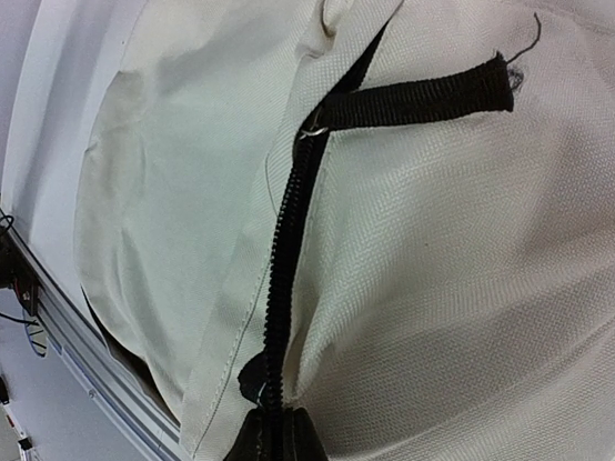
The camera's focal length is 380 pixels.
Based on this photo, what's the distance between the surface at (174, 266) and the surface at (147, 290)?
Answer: I'd say 31 mm.
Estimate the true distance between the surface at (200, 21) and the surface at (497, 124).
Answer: roughly 167 mm
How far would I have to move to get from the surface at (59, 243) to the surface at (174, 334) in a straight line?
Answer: Roughly 345 mm in a straight line.
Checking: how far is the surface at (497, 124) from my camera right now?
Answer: About 104 mm.
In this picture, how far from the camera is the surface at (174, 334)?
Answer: It's roughly 203 mm from the lens.
